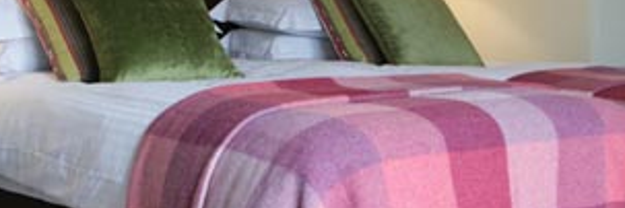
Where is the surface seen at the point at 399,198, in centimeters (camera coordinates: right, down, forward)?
(15, 16, 204)

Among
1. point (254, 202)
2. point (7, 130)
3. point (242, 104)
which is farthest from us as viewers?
point (7, 130)

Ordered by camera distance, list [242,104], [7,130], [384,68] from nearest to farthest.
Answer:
1. [242,104]
2. [7,130]
3. [384,68]

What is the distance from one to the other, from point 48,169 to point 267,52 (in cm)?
143

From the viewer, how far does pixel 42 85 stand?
3.18 metres

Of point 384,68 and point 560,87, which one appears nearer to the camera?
point 560,87

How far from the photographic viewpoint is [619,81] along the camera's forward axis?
10.0 ft

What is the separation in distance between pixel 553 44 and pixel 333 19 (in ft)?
3.48

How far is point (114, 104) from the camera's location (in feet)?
8.91

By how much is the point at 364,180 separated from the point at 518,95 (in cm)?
58

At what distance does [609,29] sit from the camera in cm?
452

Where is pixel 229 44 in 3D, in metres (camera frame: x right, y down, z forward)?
(-0.29, -0.21, 4.25)

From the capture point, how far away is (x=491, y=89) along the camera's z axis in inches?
104

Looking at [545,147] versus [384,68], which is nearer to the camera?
[545,147]

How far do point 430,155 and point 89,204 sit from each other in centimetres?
83

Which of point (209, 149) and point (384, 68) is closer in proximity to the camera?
point (209, 149)

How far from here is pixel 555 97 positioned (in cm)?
243

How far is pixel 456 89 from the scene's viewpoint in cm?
267

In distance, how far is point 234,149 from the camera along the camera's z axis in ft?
7.00

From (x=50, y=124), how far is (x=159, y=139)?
1.89ft

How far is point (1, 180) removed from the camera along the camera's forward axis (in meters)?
3.09

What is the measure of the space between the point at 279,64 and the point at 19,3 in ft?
2.69

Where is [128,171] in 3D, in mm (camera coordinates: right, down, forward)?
(-363, 136, 2433)
